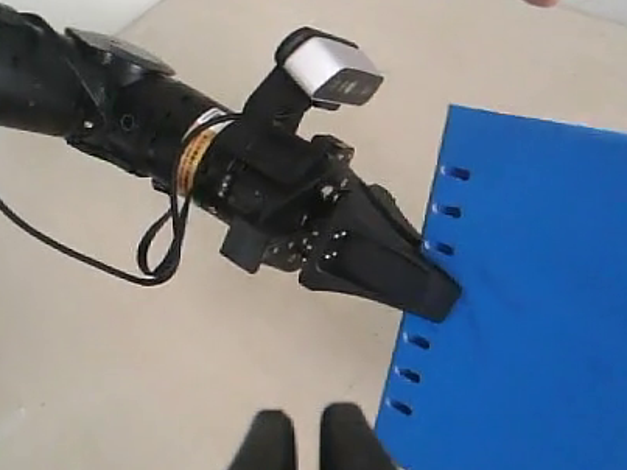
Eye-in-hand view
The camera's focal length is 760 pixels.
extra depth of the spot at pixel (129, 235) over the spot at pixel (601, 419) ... 41.4 centimeters
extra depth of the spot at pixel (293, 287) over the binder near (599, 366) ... 32.3 centimeters
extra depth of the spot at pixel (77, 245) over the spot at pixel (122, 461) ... 16.9 centimeters
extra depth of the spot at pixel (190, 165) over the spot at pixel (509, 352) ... 7.1 centimeters
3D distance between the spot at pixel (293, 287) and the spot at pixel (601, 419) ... 34.8 centimeters
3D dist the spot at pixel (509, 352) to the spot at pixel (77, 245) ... 50.6 centimeters
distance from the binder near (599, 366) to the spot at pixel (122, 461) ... 37.7 centimeters
